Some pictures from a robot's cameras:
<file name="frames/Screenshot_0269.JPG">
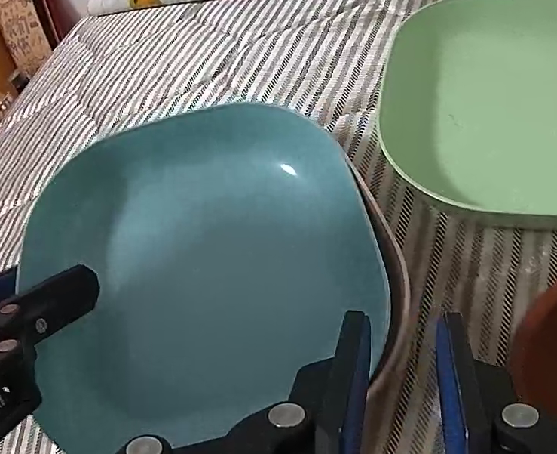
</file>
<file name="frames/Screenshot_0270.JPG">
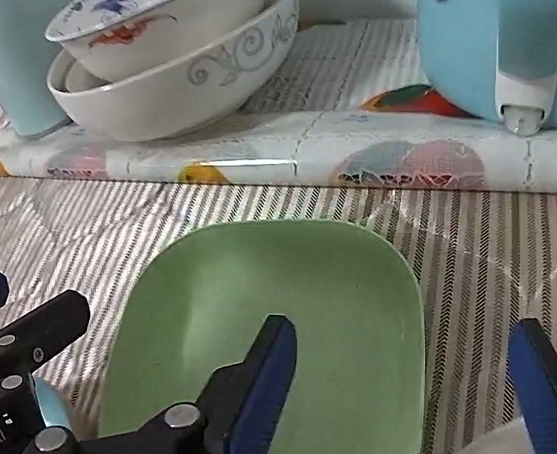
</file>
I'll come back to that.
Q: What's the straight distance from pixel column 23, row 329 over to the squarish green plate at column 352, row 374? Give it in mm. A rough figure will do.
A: Straight line: 138 mm.
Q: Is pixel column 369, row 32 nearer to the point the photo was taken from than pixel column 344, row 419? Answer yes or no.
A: no
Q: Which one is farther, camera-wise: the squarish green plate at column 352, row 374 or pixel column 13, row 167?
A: It's pixel column 13, row 167.
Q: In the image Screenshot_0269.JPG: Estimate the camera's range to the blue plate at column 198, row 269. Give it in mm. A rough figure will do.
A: Looks like 192 mm.
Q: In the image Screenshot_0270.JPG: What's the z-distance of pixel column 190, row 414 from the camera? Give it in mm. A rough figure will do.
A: Close to 81 mm.
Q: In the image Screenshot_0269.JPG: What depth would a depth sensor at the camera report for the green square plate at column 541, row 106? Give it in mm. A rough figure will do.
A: 193 mm from the camera.
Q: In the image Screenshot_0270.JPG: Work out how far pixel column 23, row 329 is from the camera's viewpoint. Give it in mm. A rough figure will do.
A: 144 mm from the camera.
